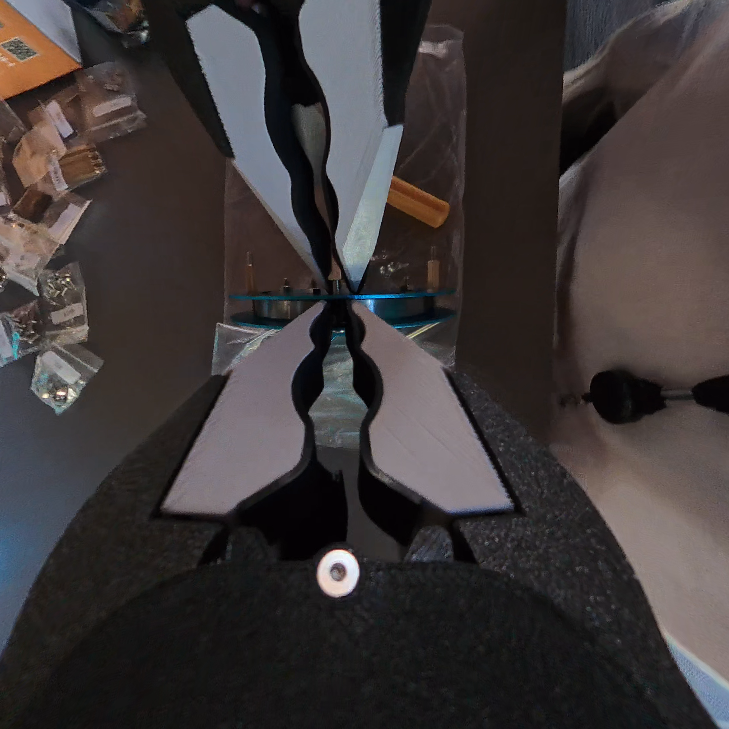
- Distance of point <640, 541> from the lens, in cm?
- Maybe 21.9 cm.
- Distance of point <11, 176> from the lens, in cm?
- Maybe 26.9 cm.
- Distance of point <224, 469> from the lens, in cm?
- Maybe 7.0 cm.
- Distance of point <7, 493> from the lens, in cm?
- Maybe 29.0 cm.
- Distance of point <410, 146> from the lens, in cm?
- Maybe 24.7 cm.
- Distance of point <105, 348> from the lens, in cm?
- Maybe 27.5 cm.
